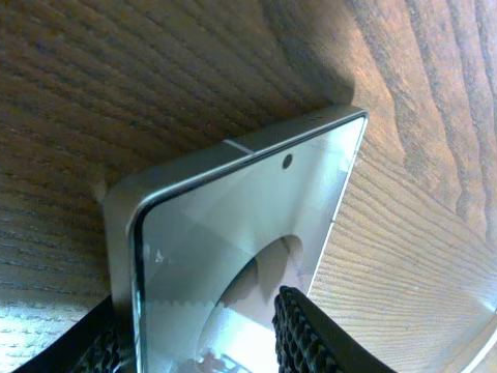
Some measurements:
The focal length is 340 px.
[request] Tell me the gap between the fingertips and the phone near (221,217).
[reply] 29 millimetres.
